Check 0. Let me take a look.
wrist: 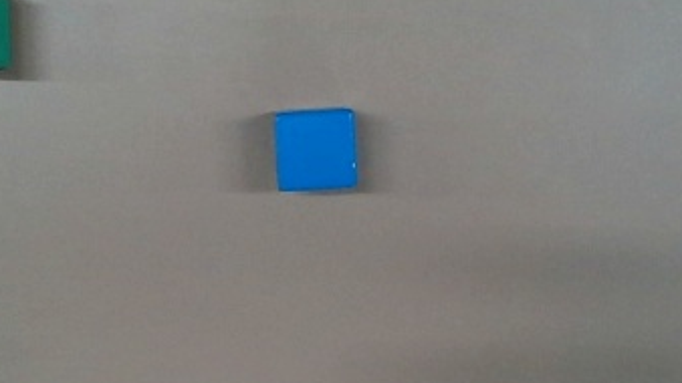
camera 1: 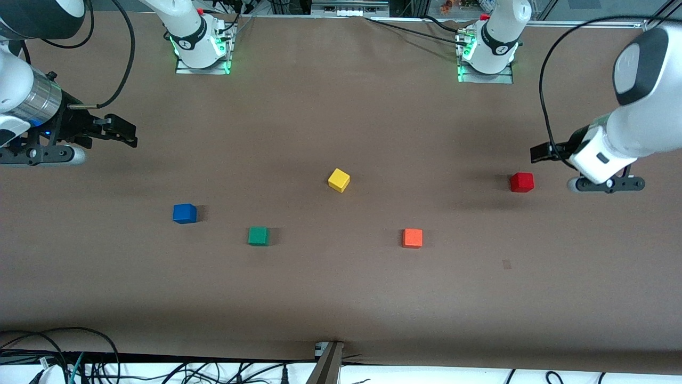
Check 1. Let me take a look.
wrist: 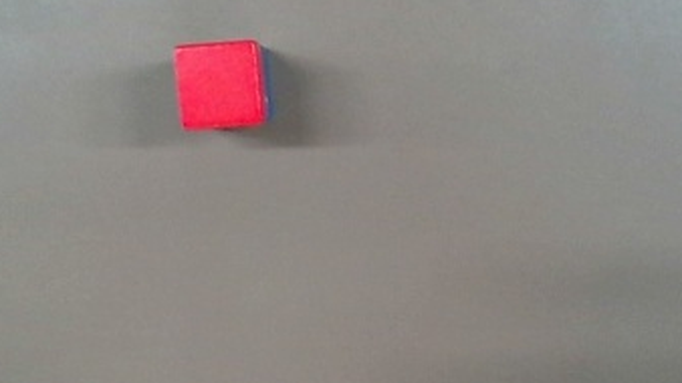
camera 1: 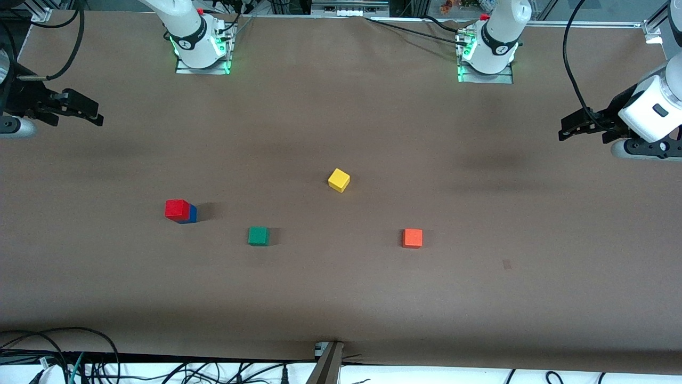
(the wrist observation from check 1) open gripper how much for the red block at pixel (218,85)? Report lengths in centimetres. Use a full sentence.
A grasp on the red block at pixel (218,85) requires a jaw opening of about 5.3 centimetres.
